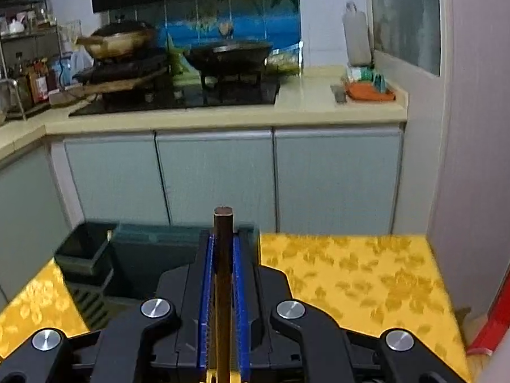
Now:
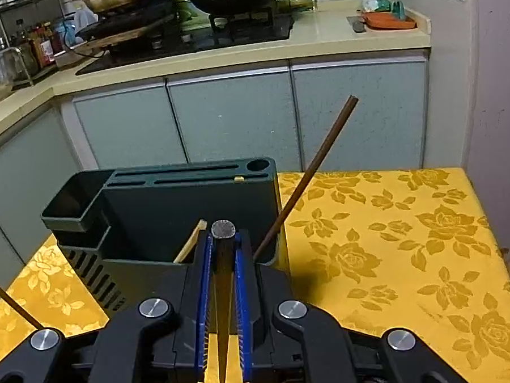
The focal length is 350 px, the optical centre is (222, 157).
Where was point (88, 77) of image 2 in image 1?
[80, 120]
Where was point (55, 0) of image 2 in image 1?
[55, 37]
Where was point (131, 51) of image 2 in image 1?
[124, 100]
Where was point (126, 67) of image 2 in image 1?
[117, 115]
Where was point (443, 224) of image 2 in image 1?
[402, 285]
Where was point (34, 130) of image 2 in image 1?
[24, 164]
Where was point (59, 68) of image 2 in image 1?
[52, 106]
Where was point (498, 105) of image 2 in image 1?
[465, 177]
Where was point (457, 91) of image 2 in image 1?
[427, 163]
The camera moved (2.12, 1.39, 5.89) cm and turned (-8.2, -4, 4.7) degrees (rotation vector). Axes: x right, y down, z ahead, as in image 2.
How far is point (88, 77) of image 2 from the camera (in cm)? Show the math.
In image 1: (80, 120)
Lens distortion: too large to triangulate
Depth by eye ≈ 106.4 cm
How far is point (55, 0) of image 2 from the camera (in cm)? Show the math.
In image 1: (55, 37)
Lens distortion: too large to triangulate
Depth by eye ≈ 144.9 cm
